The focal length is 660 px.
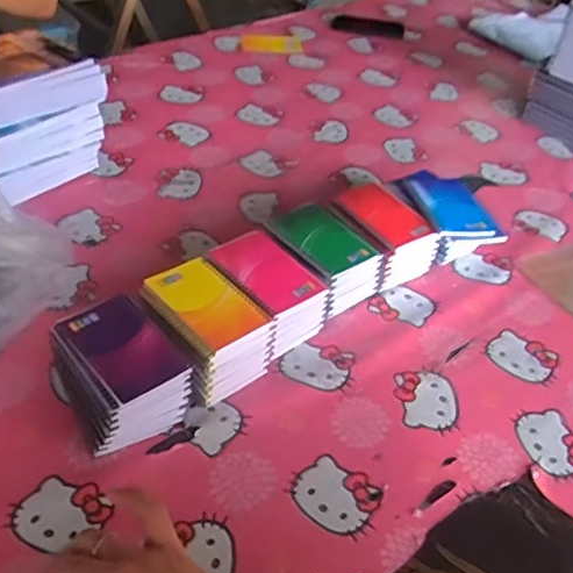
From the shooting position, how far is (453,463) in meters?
0.705

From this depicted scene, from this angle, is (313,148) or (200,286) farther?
(313,148)

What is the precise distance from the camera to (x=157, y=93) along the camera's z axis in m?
1.269

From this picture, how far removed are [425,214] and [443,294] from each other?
11.1 centimetres

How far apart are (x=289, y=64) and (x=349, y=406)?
0.937 meters

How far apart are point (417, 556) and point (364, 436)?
0.137 m

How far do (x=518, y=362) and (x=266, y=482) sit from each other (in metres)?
0.370

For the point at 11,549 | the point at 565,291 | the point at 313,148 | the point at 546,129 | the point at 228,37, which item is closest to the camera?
the point at 11,549

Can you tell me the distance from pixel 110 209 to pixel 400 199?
419 millimetres

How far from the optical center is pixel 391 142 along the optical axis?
1.219 meters

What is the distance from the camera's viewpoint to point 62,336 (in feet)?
2.194

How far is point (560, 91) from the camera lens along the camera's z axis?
1.254m

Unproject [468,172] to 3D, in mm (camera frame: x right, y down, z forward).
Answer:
(329, -206, 1203)

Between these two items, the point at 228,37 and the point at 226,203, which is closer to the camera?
the point at 226,203

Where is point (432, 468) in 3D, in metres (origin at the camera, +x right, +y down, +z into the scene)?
(0.154, 0.192, 0.700)

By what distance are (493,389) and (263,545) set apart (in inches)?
13.52

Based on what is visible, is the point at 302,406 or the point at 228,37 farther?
the point at 228,37

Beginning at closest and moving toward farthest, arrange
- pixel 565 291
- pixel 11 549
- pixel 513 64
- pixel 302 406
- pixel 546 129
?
pixel 11 549
pixel 302 406
pixel 565 291
pixel 546 129
pixel 513 64

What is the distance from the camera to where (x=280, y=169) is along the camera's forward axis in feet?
3.589

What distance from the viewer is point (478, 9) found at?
74.97 inches

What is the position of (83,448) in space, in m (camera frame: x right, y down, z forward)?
(-0.205, 0.163, 0.662)

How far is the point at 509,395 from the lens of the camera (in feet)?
2.586

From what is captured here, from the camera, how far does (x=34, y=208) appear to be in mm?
948
